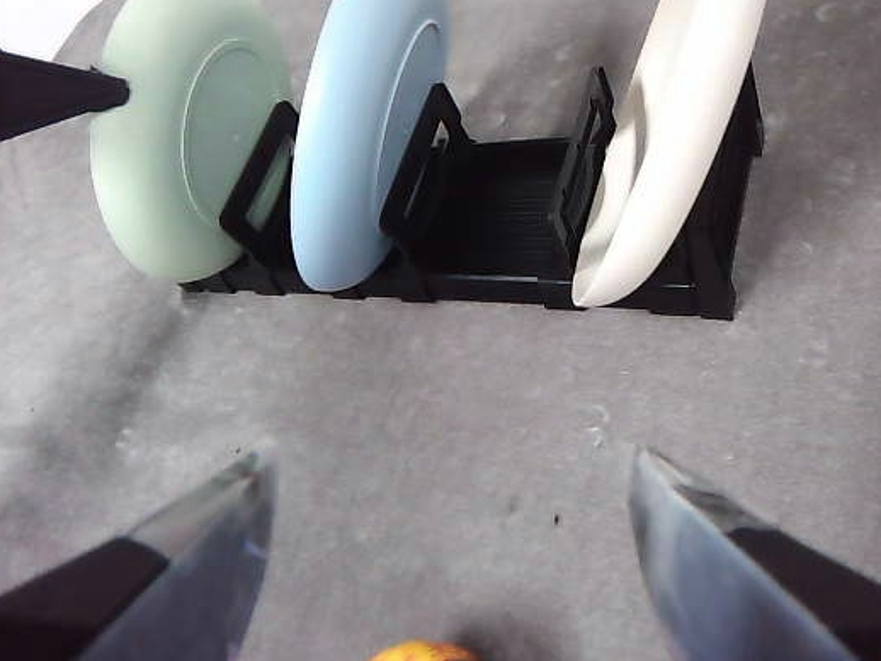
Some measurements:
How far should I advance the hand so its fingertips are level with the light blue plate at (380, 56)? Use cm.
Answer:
Approx. 25.3cm
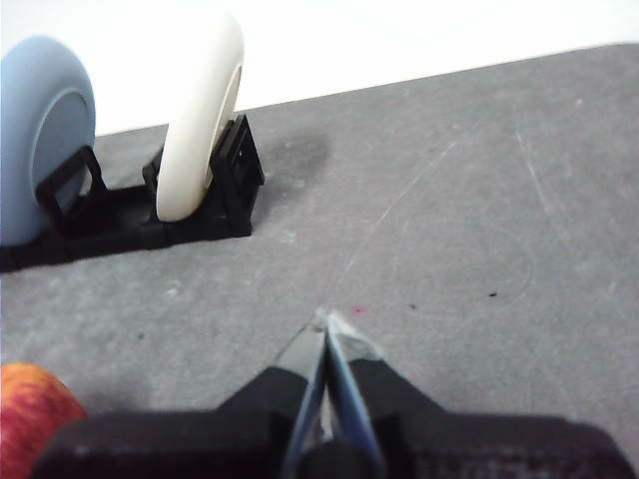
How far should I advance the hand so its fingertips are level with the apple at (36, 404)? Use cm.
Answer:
Approx. 5.5cm
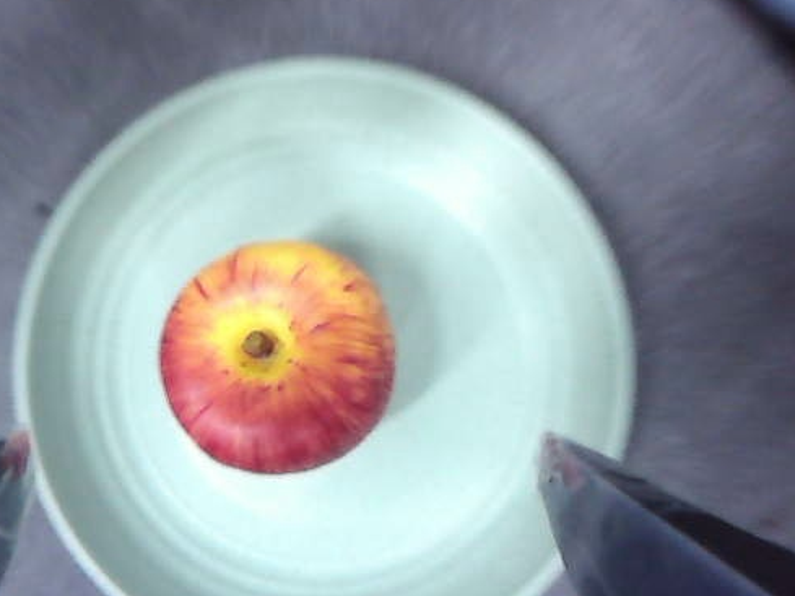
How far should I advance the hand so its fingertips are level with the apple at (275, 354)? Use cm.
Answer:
Approx. 6.2cm
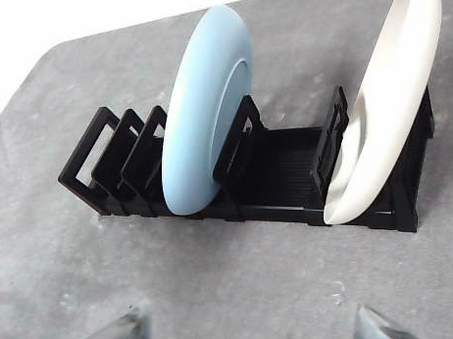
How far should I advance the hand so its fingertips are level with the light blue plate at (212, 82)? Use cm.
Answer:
Approx. 25.0cm
